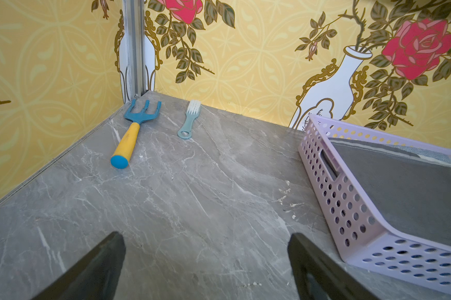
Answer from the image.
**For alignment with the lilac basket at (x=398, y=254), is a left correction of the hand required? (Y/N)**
N.

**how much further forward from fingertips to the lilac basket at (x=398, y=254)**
Around 5.3 centimeters.

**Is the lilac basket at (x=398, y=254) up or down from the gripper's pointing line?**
Down.

